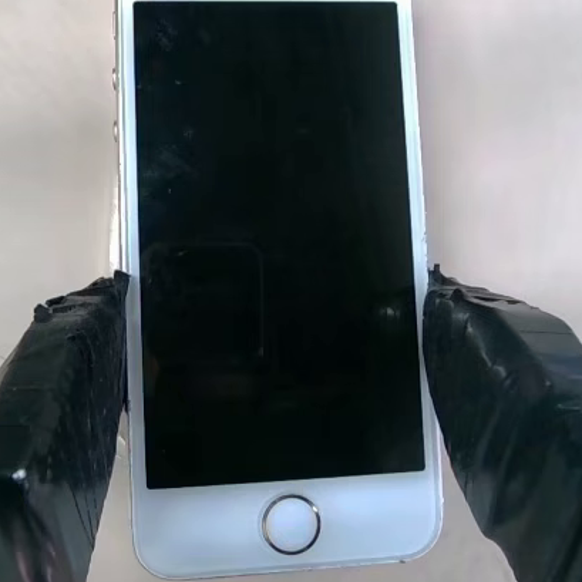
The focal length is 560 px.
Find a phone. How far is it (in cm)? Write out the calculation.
Pixel: (269, 226)
Endpoints: (119, 251), (425, 237)
Size in pixels = √((425 - 119)² + (251 - 237)²) = 306 px
Physical size ≈ 5.4 cm
Distance from the camera = focal length × physical size / size in pixels = 560 × 5.4 / 306 = 9.9 cm
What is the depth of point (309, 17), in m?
0.10
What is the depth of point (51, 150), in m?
0.11
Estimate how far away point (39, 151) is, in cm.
11.1
